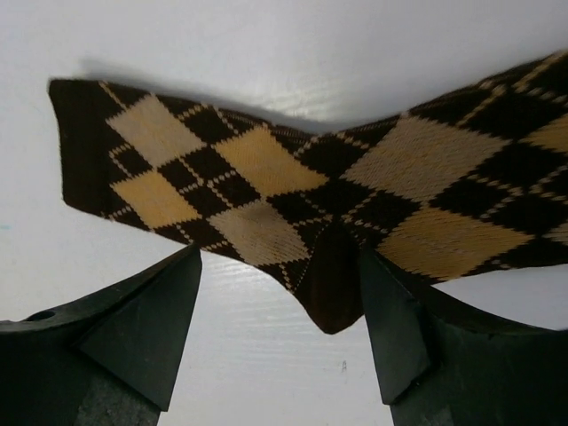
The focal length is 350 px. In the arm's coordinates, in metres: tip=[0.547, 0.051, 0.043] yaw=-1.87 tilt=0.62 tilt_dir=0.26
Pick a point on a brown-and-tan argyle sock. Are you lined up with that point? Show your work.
Brown-and-tan argyle sock: pixel (453, 185)
Spot straight below the gripper: (291, 240)
Error right in the image ≈ 0.064 m
Error up in the image ≈ 0.032 m
Image right, in the arm's axes = (cos(yaw), sin(yaw)) = (cos(-1.87), sin(-1.87)) = (-0.295, -0.956)
Image up, in the arm's axes = (-sin(yaw), cos(yaw)) = (0.956, -0.295)
Move = error right × image right + error up × image up = 0.064 × (-0.295, -0.956) + 0.032 × (0.956, -0.295) = (0.012, -0.071) m
Target = tip + move = (0.547, 0.051) + (0.012, -0.071) = (0.559, -0.020) m
Distance to move = √(0.012² + (-0.071)²) = 0.072 m
Lined up (within 0.02 m)? 0.072 ≥ 0.02, so no
